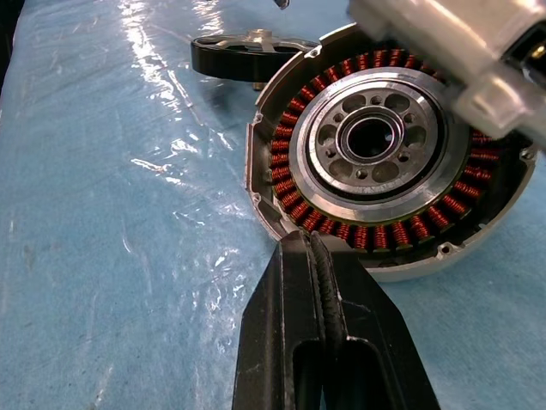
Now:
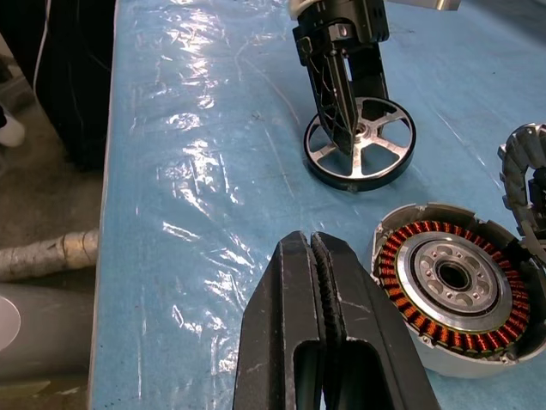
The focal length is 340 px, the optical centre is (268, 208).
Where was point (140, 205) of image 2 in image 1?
[19, 177]
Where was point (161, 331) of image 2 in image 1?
[28, 305]
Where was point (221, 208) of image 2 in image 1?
[114, 156]
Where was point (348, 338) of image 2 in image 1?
on the gripper
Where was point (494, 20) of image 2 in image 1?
out of view
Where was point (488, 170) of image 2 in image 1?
hidden
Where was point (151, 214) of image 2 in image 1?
[31, 183]
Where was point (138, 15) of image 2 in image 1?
[39, 16]
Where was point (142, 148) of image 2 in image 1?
[28, 124]
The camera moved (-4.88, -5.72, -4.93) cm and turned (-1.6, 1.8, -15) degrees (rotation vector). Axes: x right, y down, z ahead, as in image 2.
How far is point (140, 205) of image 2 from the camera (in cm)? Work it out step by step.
Same point in image 1: (19, 177)
Lens distortion: small
Without the rotation = (19, 177) rotated by (1.6, -1.8, 15) degrees = (19, 100)
Parallax in x = 19 − 140 = -121 px
Pixels from centre = 19 − 268 = -249 px
Depth = (focal length × move right − pixels from centre × move ahead) ÷ parallax = (340 × (-4.88) − (-249) × (-4.93)) ÷ (-121) = (-1659.2 − 1227.57) ÷ (-121) = -2886.77 ÷ (-121) = 23.9 cm
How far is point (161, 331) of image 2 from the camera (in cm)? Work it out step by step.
Same point in image 1: (28, 305)
Lens distortion: small
Without the rotation = (28, 305) rotated by (1.6, -1.8, 15) degrees = (-3, 229)
Parallax in x = -3 − 161 = -164 px
Pixels from centre = -3 − 268 = -271 px
Depth = (focal length × move right − pixels from centre × move ahead) ÷ parallax = (340 × (-4.88) − (-271) × (-4.93)) ÷ (-164) = (-1659.2 − 1336.03) ÷ (-164) = -2995.23 ÷ (-164) = 18.3 cm
